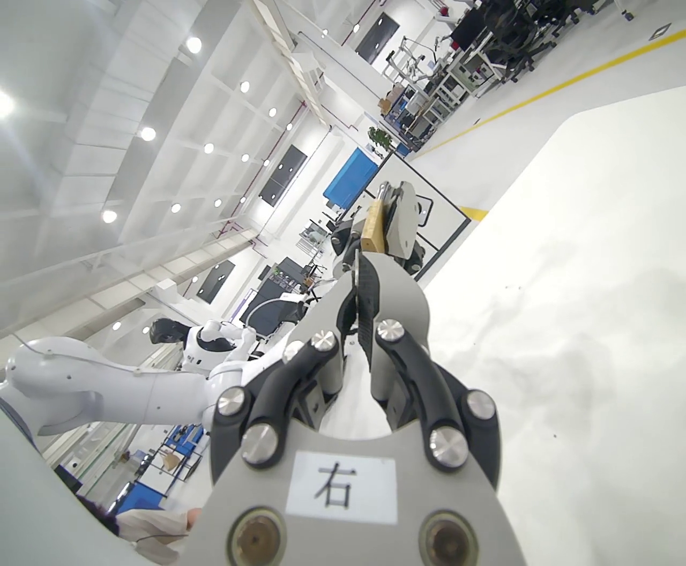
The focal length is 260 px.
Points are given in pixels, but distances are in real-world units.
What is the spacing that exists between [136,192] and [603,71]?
5438 mm

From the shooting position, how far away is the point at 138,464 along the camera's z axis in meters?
4.024

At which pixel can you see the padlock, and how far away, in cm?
(374, 230), 17.3 cm

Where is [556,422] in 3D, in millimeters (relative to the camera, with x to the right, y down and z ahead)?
(185, 136, 220)

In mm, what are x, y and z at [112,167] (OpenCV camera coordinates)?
(-3117, -1351, 3095)

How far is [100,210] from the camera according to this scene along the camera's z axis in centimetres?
328.0

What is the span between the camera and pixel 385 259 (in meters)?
0.115

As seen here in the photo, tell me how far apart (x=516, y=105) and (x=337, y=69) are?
388.6 centimetres

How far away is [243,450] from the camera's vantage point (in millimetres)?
55

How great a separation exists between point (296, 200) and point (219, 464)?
665.9cm

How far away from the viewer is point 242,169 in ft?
19.674

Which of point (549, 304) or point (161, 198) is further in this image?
point (161, 198)

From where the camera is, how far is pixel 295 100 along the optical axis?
6.179 m

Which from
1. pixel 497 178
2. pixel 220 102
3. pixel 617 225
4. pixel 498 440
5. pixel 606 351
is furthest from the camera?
pixel 220 102

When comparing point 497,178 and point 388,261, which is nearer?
point 388,261

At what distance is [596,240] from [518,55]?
177.97 inches

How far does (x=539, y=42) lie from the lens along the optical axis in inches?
127.29

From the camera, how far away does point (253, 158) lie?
6190 millimetres
